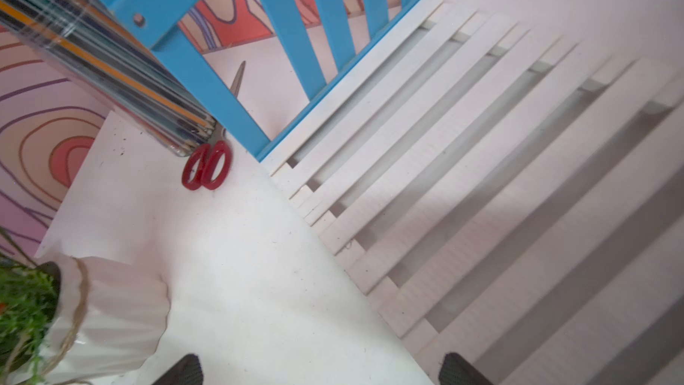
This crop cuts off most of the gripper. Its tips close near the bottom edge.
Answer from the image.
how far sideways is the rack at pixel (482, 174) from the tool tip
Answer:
101 millimetres right
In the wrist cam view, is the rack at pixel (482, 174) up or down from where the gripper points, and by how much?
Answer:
42 millimetres up
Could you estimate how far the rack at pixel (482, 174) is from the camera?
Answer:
162 millimetres
